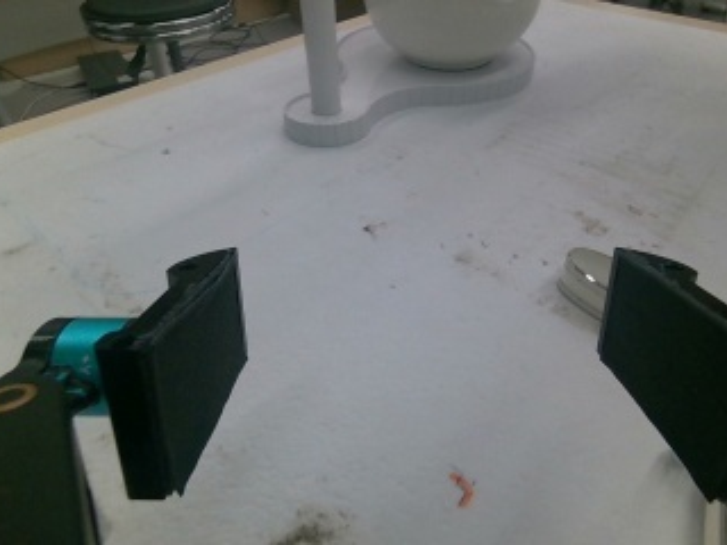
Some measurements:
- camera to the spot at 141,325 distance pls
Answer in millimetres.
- 75 mm.
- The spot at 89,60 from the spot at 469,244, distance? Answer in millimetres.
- 2353 mm.
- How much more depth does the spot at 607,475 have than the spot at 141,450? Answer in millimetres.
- 84 mm.
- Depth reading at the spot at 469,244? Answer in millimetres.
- 244 mm.
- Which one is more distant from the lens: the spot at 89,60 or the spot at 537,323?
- The spot at 89,60.
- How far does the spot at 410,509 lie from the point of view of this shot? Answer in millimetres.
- 151 mm.
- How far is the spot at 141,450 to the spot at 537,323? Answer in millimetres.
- 169 mm.
